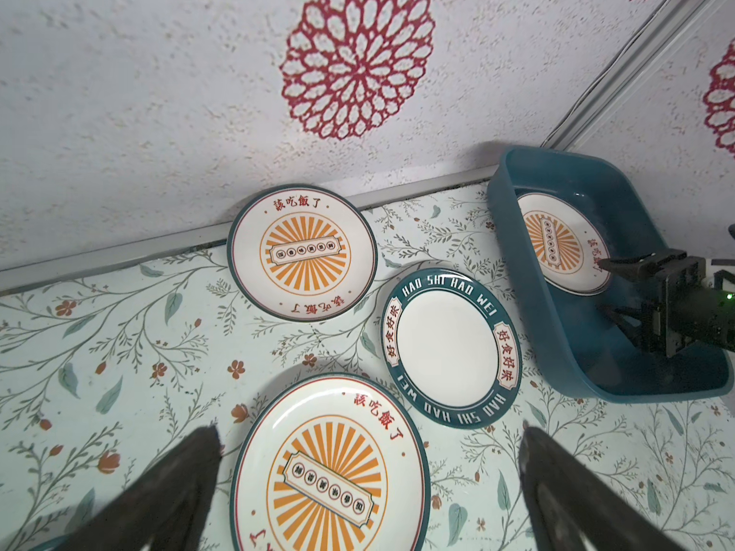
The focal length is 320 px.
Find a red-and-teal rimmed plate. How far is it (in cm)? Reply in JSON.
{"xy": [333, 474], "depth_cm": 30.4}
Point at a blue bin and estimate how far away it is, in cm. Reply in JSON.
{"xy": [591, 364], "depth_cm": 43.4}
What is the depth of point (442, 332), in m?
0.404
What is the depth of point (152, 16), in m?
0.227
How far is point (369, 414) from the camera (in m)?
0.334
